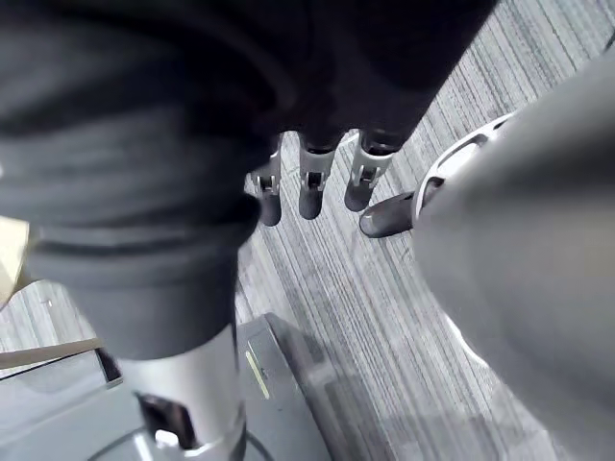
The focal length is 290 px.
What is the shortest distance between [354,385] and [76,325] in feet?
2.861

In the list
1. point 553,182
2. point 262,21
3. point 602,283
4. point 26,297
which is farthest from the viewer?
point 26,297

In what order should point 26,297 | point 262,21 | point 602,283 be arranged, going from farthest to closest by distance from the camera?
point 26,297, point 602,283, point 262,21

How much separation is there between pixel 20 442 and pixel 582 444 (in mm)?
444

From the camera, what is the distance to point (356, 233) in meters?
0.602

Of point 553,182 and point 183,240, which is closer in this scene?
point 183,240

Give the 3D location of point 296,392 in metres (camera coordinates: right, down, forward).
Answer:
(-0.004, 0.322, 0.626)

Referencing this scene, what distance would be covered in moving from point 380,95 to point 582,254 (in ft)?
0.349

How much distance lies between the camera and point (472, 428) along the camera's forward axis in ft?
1.797

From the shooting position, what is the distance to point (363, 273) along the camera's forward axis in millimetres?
601

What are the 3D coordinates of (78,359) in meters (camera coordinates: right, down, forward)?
(-0.593, 0.316, 0.785)

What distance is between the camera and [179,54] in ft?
0.140

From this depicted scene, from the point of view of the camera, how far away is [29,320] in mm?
1004

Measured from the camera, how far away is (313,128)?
0.096 metres

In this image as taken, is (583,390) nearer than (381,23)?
No

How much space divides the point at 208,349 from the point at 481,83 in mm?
637

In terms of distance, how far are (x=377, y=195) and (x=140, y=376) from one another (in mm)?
569

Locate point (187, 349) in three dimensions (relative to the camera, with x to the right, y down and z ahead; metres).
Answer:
(-0.023, 0.022, 0.061)

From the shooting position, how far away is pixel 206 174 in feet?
0.170

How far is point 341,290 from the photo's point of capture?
2.034 ft

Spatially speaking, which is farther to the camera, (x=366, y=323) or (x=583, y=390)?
(x=366, y=323)

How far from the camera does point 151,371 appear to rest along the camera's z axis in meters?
0.060

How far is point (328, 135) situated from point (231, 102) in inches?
2.44
